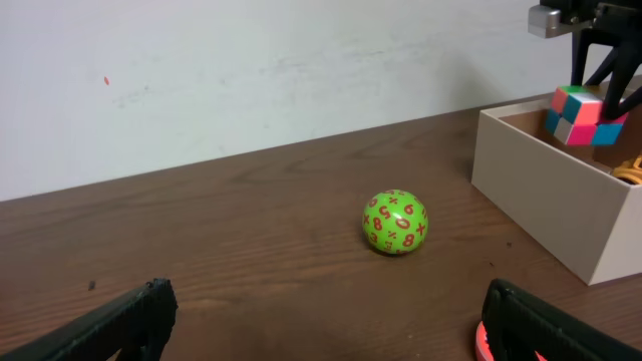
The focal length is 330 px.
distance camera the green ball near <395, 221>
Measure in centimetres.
30.9 cm.
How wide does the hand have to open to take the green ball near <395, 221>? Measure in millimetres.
63 mm
